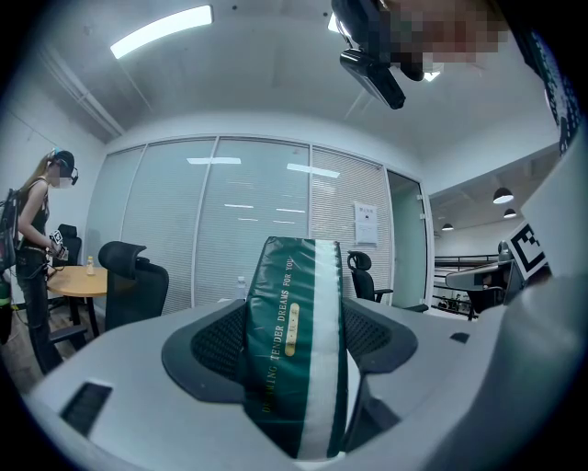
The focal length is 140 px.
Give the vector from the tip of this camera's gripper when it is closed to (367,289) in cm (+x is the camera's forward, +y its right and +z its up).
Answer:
(77.6, 53.4, -33.2)

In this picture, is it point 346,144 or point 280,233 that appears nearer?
point 280,233

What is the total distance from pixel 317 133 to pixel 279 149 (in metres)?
0.58

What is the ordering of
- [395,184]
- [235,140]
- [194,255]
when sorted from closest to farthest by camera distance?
1. [194,255]
2. [235,140]
3. [395,184]

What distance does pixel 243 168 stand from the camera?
131.4 cm

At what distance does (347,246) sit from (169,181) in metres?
2.05

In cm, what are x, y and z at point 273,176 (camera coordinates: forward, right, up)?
(135.4, -18.6, 61.3)

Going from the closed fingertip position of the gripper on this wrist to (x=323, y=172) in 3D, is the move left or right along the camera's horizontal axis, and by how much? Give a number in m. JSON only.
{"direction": "right", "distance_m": 0.355}

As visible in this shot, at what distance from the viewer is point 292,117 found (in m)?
1.50

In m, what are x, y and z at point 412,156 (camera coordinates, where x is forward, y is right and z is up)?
(1.808, 2.151, 1.408)

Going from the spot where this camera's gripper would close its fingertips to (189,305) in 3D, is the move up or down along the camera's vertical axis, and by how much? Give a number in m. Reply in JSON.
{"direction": "down", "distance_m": 0.623}

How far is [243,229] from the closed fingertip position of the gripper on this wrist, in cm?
123.0

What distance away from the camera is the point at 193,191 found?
1.20 m

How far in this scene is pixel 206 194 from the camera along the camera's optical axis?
4.011 ft

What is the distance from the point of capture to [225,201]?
1.25 meters

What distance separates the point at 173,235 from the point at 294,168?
1.42 meters

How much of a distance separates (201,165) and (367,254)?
2.07 metres

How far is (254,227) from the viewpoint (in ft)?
4.15

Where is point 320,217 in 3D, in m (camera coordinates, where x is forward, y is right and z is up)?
(1.382, 0.292, 0.184)

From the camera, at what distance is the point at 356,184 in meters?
1.51

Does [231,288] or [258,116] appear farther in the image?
[258,116]

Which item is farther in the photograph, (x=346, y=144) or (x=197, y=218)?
(x=346, y=144)

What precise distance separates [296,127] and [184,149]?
138.7 centimetres

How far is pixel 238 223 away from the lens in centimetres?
124.6

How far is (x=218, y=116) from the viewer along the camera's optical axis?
1339 millimetres

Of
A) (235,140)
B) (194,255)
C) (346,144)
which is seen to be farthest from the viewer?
(346,144)

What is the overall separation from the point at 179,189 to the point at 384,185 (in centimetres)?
245.4
